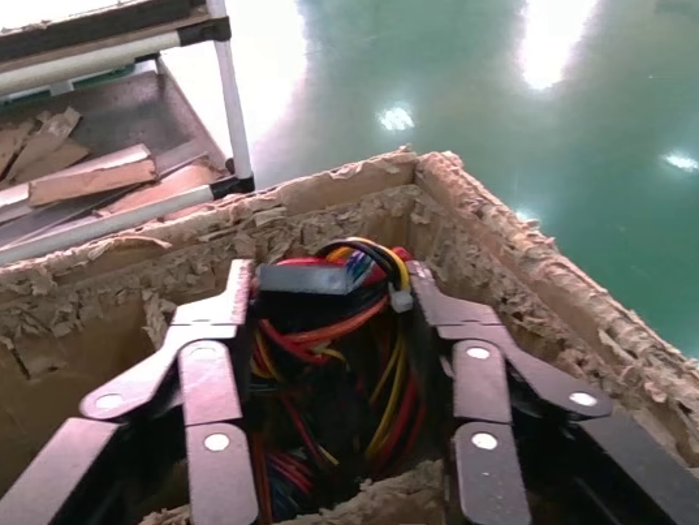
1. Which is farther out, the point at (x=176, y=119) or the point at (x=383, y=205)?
point at (x=176, y=119)
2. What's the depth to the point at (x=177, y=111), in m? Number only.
1.28
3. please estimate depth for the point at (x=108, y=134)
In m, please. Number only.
1.22
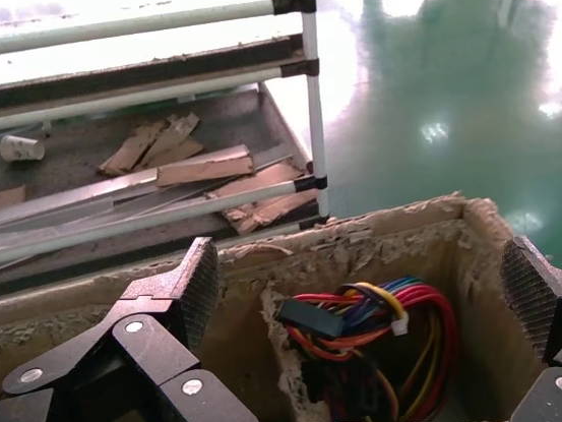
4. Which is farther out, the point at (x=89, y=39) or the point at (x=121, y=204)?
point at (x=121, y=204)
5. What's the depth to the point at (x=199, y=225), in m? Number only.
1.07
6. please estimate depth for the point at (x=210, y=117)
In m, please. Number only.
1.44
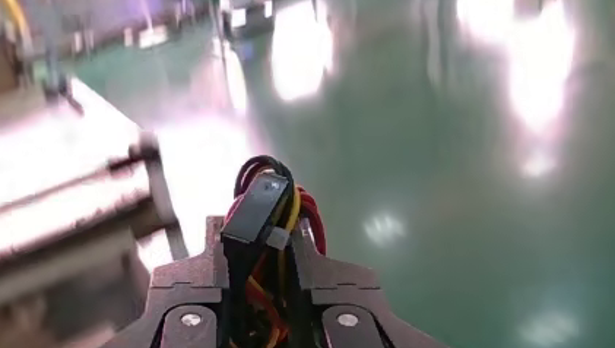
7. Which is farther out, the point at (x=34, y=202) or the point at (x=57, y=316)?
point at (x=57, y=316)
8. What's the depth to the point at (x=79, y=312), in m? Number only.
1.37
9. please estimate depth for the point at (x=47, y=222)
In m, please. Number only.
0.88
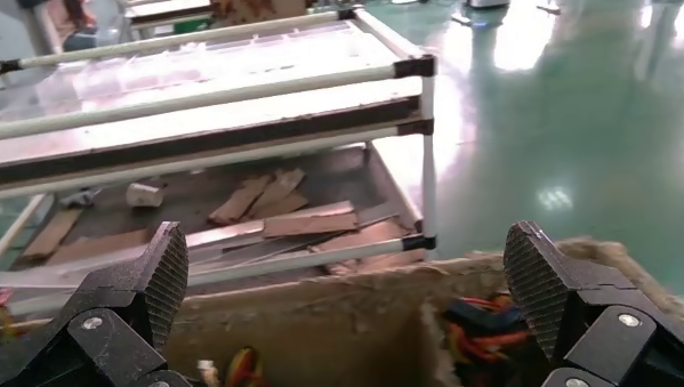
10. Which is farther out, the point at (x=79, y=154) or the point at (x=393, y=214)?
point at (x=393, y=214)
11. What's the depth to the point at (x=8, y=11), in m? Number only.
1.86
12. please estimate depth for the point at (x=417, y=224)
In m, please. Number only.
1.16
